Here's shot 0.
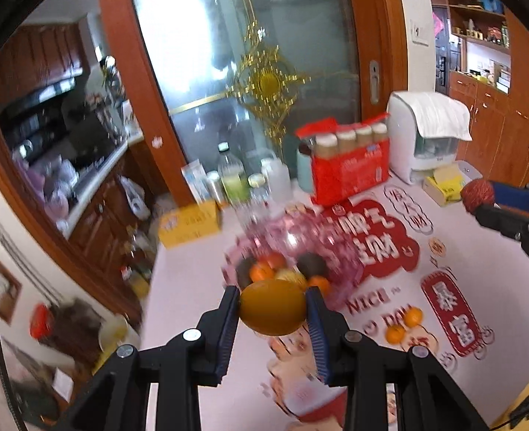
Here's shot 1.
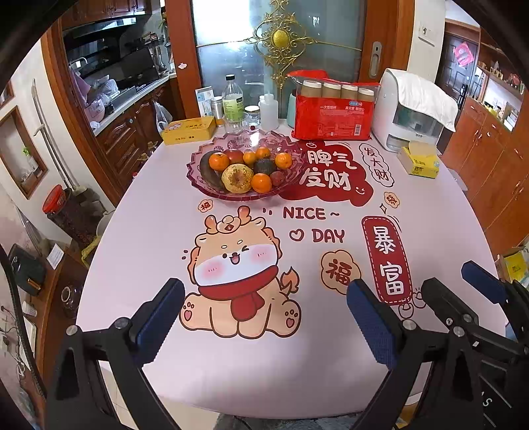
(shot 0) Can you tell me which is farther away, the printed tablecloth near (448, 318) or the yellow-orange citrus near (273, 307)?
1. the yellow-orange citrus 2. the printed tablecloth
2.
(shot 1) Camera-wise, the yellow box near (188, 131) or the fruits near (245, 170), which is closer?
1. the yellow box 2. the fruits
2.
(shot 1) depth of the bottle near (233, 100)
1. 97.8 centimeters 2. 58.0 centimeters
2.
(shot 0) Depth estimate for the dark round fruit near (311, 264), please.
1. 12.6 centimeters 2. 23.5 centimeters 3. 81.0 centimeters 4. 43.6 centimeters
4.
